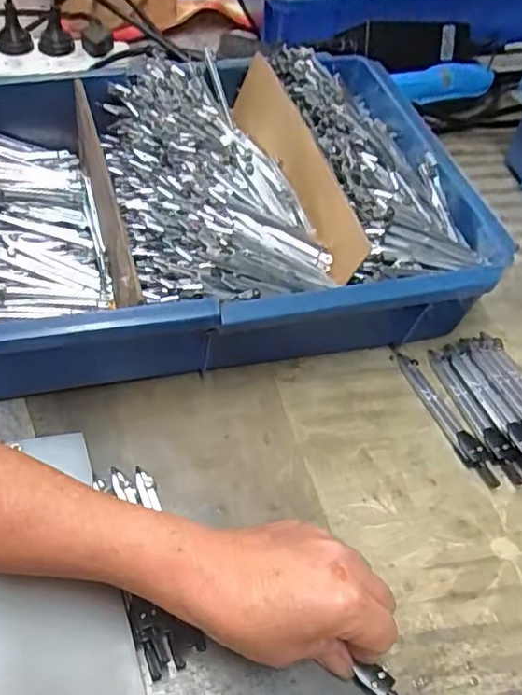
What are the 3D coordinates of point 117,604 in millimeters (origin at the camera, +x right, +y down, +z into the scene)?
(-77, 138, 281)

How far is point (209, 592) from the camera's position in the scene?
243mm

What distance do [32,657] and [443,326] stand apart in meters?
0.35

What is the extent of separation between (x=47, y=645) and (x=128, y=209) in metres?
0.32

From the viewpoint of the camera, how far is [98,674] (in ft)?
0.84

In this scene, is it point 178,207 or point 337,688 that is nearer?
point 337,688

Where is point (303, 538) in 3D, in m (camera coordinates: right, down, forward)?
(0.019, 0.095, 0.273)

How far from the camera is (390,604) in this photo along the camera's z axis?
27.9cm

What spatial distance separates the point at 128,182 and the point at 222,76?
0.440 feet

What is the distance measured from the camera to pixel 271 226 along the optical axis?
0.41 m

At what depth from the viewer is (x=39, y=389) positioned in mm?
369

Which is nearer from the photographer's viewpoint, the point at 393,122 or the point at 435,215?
the point at 435,215

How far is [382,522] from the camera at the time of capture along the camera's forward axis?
35.7cm

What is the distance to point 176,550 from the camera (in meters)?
0.25

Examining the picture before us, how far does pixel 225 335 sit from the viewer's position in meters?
0.36

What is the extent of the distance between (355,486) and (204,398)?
0.12 metres

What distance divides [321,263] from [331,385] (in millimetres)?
84

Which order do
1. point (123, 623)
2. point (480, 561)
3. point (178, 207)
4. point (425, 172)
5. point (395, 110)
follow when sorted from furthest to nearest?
point (395, 110), point (425, 172), point (178, 207), point (480, 561), point (123, 623)

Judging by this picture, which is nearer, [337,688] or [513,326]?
[337,688]

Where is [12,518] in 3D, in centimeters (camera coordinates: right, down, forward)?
(-11.4, 7.9, 24.0)

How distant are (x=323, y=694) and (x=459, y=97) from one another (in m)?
0.57

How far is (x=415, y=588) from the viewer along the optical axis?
331 mm

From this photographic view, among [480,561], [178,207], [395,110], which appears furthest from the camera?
[395,110]
